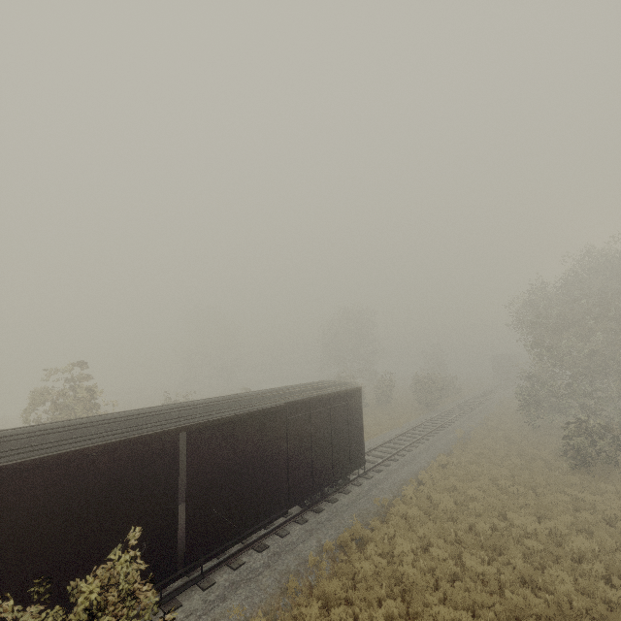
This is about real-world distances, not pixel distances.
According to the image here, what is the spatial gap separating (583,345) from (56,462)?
89.1 ft

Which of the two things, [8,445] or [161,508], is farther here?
[161,508]

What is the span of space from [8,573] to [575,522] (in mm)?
17718

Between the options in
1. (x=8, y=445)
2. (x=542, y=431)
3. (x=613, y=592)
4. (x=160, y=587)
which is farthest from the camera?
(x=542, y=431)

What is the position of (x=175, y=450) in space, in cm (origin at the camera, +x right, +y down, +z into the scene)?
(-351, 363, 805)

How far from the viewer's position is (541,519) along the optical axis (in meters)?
12.8

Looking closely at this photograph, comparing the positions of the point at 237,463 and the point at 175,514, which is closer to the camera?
the point at 175,514

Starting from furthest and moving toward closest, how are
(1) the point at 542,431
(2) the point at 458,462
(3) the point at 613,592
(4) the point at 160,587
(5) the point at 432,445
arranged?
1. (1) the point at 542,431
2. (5) the point at 432,445
3. (2) the point at 458,462
4. (3) the point at 613,592
5. (4) the point at 160,587

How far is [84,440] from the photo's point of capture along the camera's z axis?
6770 mm

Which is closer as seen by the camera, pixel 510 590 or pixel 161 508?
pixel 161 508

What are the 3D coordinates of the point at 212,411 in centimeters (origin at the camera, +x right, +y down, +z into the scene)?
(-299, 308, 944)

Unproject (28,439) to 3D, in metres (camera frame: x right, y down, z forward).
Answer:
(-5.99, 2.73, 6.60)

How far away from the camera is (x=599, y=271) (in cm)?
2484

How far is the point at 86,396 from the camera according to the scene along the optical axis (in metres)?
16.1

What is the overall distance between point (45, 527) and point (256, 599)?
5.89 meters

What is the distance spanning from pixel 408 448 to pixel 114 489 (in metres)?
18.1

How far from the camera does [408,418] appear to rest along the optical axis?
95.0 feet

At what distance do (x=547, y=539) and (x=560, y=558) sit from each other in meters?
0.90

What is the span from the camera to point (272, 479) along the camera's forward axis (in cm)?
1043

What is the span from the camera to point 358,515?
41.9 ft
